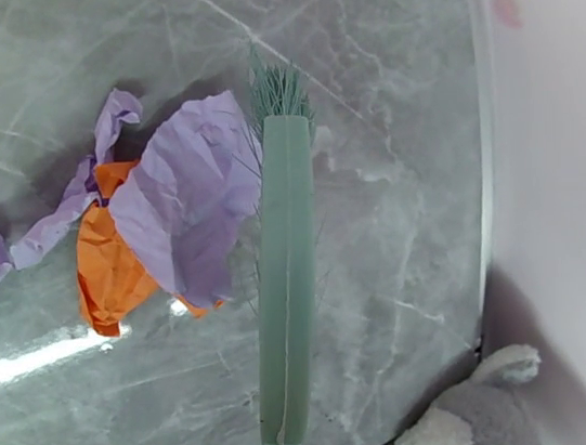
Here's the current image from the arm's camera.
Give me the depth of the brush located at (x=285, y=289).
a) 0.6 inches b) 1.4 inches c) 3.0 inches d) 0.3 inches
c
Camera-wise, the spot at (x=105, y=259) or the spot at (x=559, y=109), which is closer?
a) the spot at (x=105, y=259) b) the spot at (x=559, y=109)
a
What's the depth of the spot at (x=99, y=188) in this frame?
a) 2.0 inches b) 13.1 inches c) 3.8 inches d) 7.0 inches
d
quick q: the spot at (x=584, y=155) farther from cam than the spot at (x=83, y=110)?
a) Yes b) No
a
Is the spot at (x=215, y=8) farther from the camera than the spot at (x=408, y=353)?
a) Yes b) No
b
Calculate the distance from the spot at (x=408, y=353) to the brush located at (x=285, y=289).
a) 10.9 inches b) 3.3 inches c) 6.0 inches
a
